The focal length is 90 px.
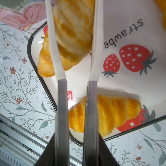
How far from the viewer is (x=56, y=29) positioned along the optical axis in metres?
0.10

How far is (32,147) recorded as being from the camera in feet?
0.84

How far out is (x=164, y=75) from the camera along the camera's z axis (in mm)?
180

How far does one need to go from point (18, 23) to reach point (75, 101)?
203 millimetres

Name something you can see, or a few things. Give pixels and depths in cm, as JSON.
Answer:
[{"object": "croissant", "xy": [74, 47], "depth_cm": 10.8}]

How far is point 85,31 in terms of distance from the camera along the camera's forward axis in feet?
0.34

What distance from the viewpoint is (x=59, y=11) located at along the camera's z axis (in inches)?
3.71

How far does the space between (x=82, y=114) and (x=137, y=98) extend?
0.11m

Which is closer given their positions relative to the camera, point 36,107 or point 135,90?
point 135,90

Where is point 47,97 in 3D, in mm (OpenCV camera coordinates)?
(-91, 34, 229)

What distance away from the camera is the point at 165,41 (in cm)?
17.2

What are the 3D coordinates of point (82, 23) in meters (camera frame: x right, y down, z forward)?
(-0.001, -0.060, 0.100)

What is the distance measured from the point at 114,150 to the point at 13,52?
332mm

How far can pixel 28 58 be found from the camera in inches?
8.06

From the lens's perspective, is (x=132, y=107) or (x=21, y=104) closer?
(x=132, y=107)

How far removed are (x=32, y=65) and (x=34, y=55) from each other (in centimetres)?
3.0

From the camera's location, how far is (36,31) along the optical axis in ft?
0.64

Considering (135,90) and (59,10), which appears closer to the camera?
(59,10)
